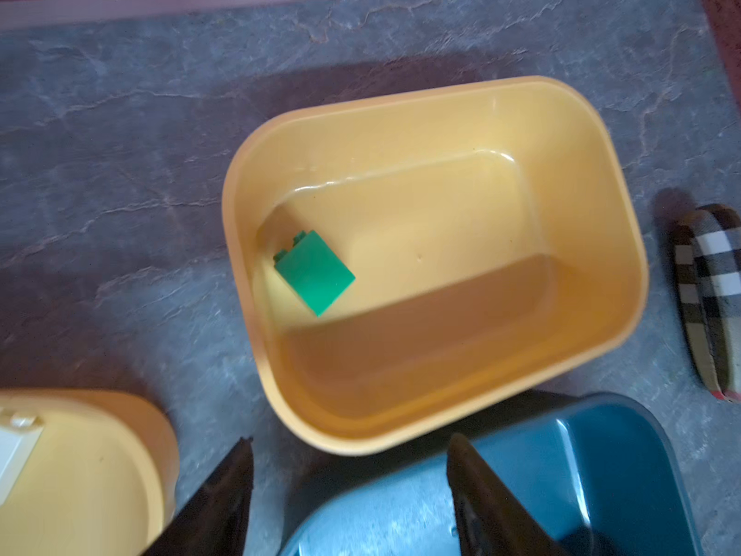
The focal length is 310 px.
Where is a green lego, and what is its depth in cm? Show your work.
Position in the image: (315, 273)
Endpoints: (292, 247), (337, 299)
Size in pixels = √((337 - 292)² + (299 - 247)²) = 69 px
Real size ≈ 3.9 cm
Distance = focal length × real size / size in pixels = 310 × 3.9 / 69 = 17.5 cm
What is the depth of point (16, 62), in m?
0.195
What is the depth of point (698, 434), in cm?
27.5
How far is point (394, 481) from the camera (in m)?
0.148
